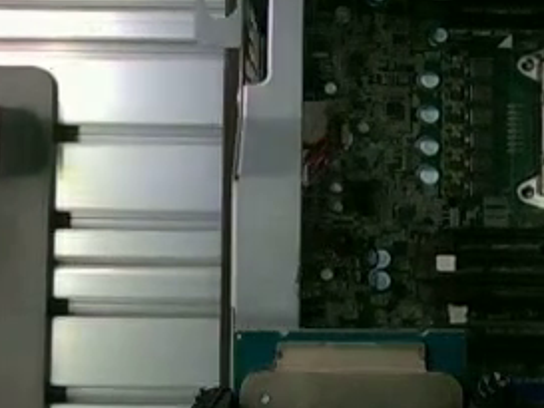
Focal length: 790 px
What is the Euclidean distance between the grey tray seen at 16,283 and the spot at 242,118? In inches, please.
7.8in
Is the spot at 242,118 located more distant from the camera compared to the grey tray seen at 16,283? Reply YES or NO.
NO
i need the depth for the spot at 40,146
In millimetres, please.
363mm
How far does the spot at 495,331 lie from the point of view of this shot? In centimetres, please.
34.8cm
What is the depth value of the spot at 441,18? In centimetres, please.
33.7cm
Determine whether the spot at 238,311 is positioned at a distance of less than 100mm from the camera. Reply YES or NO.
NO
